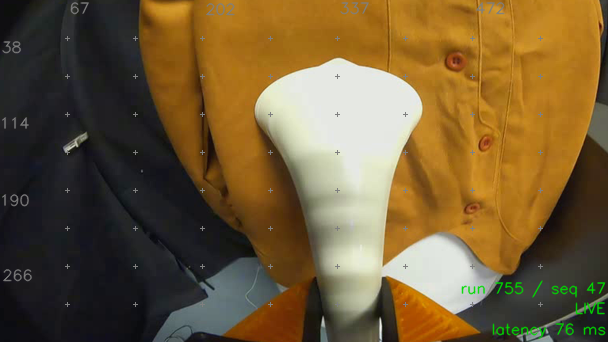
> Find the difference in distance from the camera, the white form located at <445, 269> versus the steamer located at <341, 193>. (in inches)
5.1 inches
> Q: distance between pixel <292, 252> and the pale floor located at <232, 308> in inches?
50.6 inches
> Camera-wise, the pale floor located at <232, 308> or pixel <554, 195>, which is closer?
Pixel <554, 195>
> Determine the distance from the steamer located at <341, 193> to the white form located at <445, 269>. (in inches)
9.3 inches
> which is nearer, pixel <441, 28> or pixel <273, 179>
Pixel <441, 28>
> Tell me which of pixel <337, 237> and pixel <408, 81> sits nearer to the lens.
Pixel <337, 237>
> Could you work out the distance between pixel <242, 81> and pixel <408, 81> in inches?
4.7 inches
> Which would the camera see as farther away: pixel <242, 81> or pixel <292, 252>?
Pixel <292, 252>
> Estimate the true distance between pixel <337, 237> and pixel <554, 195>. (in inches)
9.7 inches
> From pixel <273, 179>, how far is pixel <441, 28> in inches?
7.4 inches
